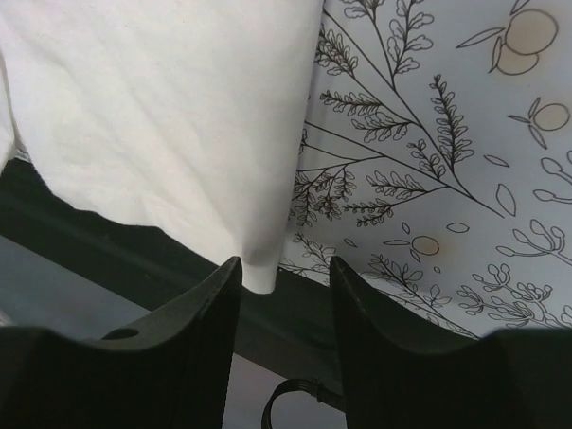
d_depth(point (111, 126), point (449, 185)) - 3.5 cm
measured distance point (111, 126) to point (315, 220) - 8.6 cm
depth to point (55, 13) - 12.2 cm
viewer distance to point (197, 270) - 21.0 cm
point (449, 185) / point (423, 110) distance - 2.4 cm
